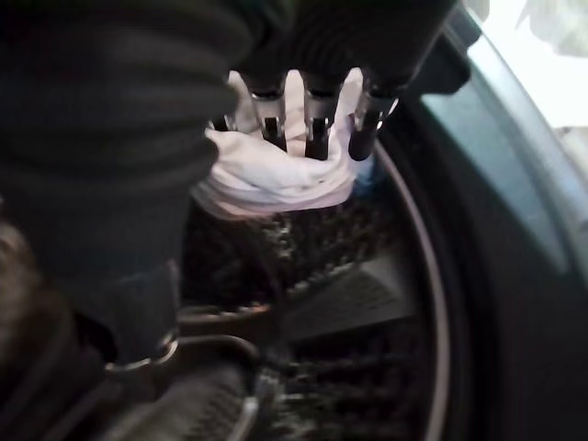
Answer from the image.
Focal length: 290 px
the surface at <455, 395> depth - 18.6 cm
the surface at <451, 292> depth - 20.8 cm
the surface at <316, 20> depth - 7.0 cm
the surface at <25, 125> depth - 4.6 cm
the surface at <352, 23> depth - 7.2 cm
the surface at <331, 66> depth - 8.8 cm
